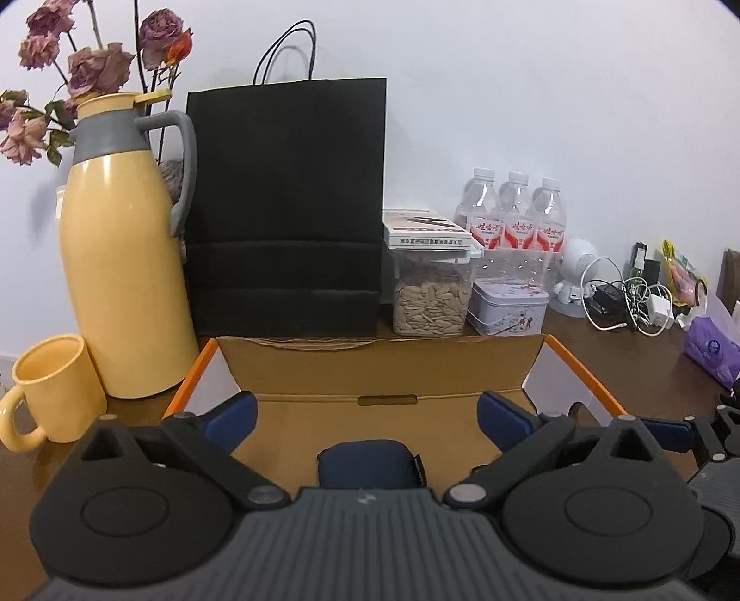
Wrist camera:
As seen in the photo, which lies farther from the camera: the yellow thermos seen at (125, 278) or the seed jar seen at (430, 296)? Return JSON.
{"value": "seed jar"}

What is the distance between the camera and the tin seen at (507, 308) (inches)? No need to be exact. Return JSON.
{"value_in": 18}

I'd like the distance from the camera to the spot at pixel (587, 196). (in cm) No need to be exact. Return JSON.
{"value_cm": 53}

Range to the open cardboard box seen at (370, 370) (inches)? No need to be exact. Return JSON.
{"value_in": 13}

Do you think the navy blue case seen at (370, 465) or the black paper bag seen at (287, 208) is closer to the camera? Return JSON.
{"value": "navy blue case"}

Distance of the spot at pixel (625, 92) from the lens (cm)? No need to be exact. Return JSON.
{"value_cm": 44}

